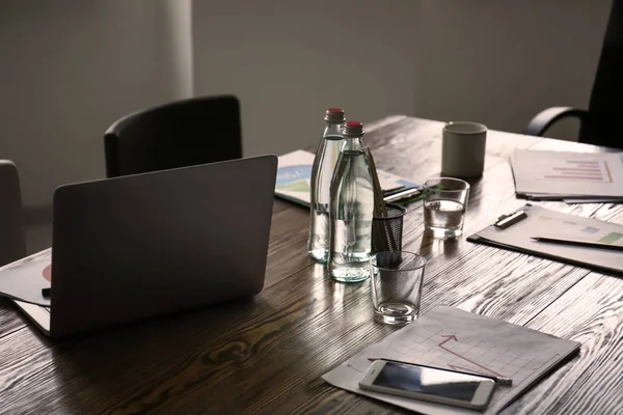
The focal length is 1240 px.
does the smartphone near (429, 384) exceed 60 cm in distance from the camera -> yes
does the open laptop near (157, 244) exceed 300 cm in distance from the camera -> no
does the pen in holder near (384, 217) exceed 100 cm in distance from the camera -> yes
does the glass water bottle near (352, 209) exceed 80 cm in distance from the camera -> yes
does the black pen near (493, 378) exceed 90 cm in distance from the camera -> yes
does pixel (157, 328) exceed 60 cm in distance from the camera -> yes
